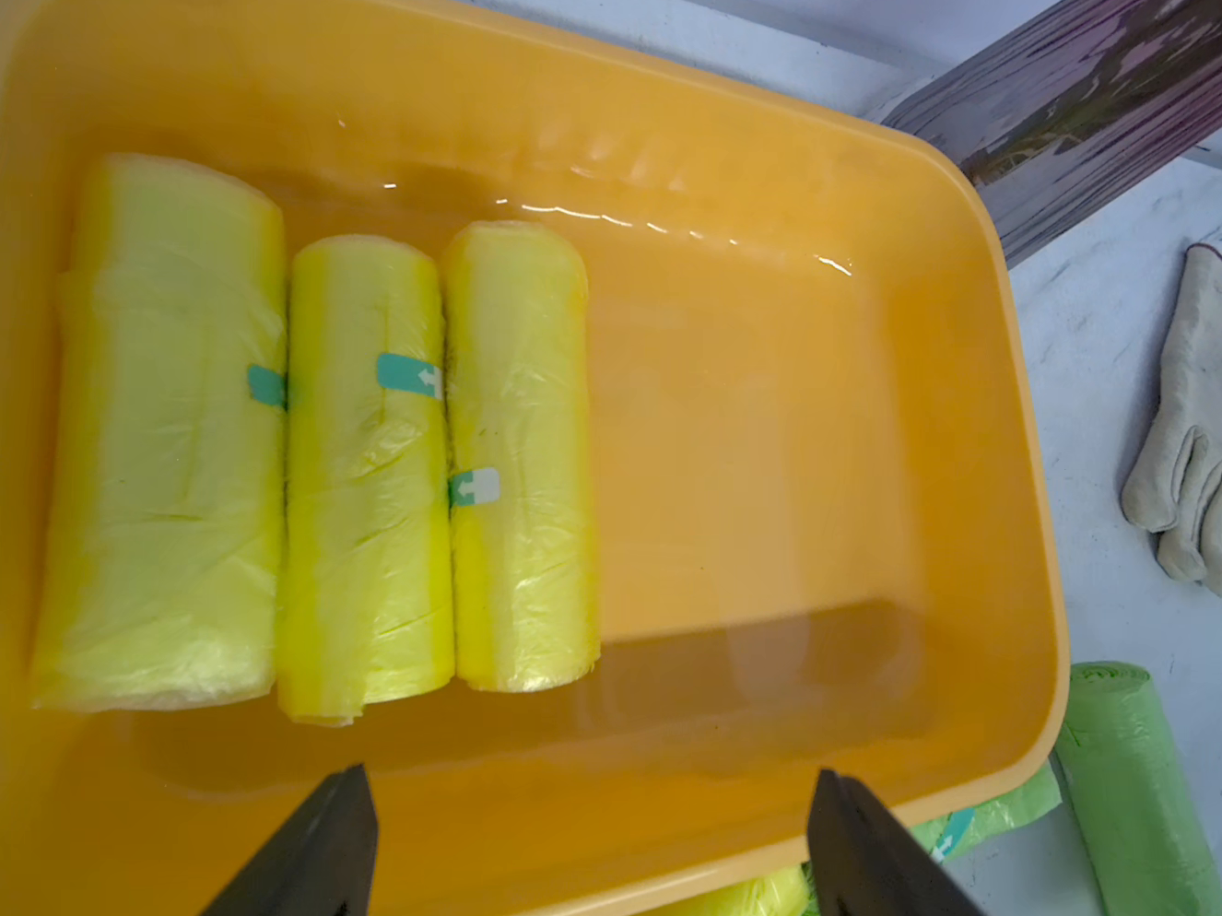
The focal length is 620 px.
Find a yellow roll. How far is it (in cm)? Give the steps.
Pixel: (154, 632)
Opposite edges: (149, 707), (184, 163)
Apparent size = sqrt((184 - 149)^2 + (707 - 163)^2) = 545 px
Actual size: about 13.3 cm
Distance = focal length * actual size / apparent size = 620 * 13.3 / 545 = 15.1 cm
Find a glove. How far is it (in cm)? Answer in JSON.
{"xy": [1204, 482], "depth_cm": 41.1}
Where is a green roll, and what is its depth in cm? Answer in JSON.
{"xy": [1149, 851], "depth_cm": 29.9}
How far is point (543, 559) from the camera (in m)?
0.191
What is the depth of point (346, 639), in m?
0.167
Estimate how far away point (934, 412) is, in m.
0.297
